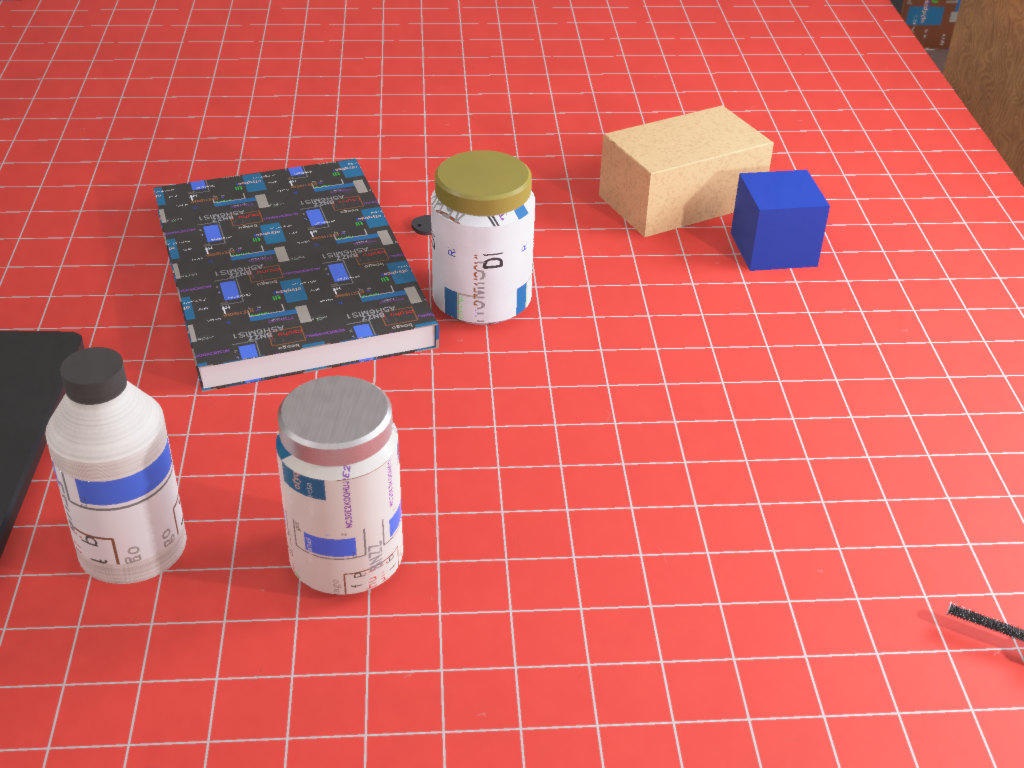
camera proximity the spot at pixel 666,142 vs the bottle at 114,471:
The bottle at 114,471.
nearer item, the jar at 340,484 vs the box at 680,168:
The jar.
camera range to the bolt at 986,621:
0.68 m.
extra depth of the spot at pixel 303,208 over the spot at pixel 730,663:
0.30 m.
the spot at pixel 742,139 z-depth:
0.99 m.
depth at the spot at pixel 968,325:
0.91 m.
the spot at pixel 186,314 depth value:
0.86 m.
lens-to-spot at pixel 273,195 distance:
0.98 m.
